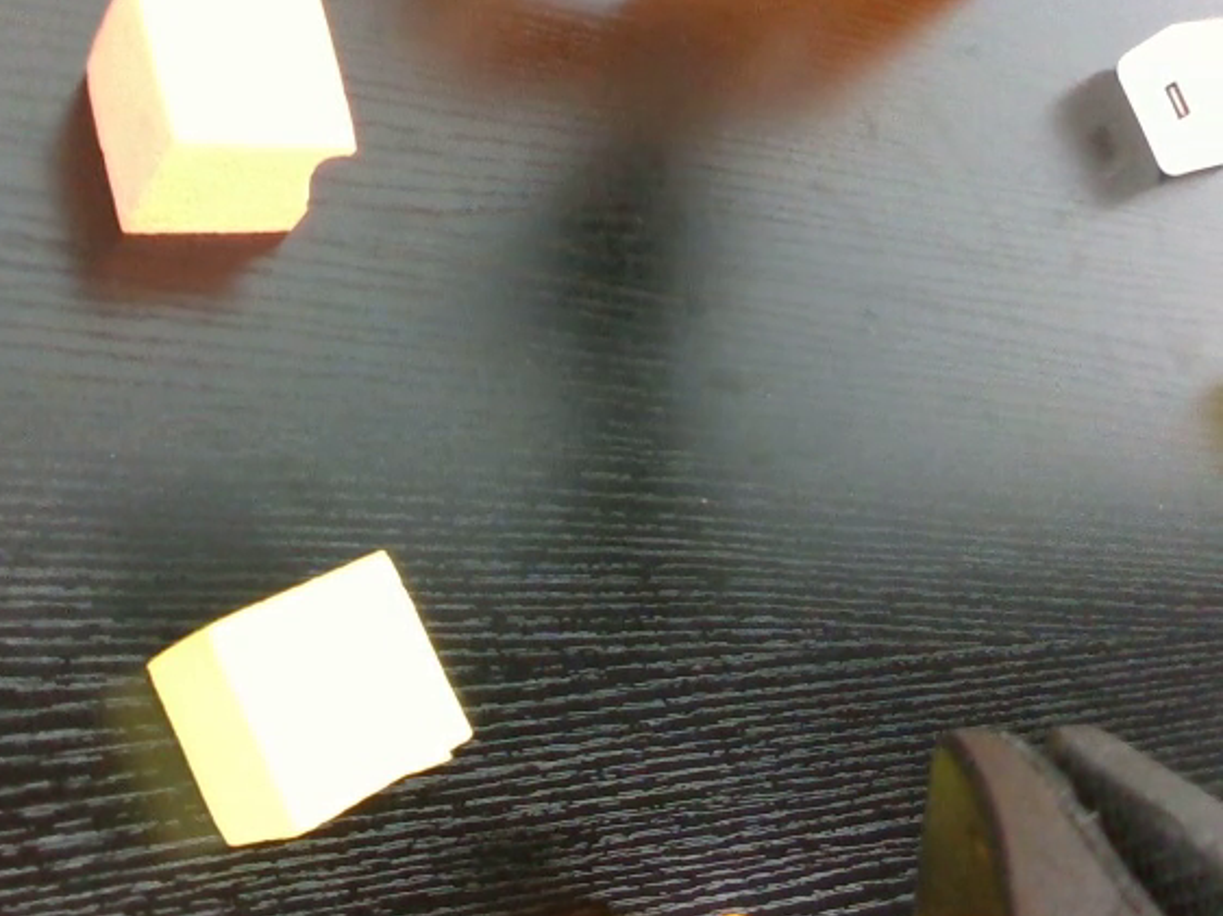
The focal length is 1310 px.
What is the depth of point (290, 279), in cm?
28.1
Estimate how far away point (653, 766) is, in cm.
28.9
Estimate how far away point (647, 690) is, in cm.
29.5
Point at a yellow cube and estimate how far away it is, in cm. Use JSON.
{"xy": [310, 695], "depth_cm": 21.8}
